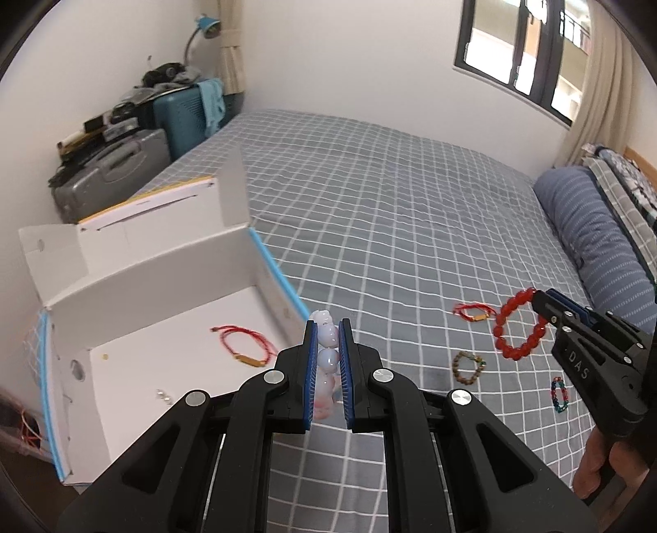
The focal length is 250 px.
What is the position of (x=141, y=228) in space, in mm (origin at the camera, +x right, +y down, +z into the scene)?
(-384, -86, 415)

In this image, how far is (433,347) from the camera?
354mm

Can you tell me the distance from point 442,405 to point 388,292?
0.368 meters

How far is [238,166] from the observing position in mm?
317

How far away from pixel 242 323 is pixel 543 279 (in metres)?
0.746

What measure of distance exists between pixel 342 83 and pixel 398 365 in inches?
45.05

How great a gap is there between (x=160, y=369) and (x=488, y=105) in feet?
4.673

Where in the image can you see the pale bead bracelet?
[327, 361]

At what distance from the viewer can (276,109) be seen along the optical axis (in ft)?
3.416

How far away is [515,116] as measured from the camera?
77.6cm

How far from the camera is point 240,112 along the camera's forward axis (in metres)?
1.096

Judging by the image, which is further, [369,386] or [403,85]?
[403,85]

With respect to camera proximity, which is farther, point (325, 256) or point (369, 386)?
point (325, 256)

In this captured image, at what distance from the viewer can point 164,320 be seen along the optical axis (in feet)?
1.083

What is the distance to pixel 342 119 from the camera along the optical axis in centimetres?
100.3

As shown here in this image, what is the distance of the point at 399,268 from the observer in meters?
0.475

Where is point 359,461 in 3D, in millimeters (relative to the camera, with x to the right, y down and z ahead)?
(39, 229, 237)

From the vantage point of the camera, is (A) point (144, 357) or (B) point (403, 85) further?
(B) point (403, 85)
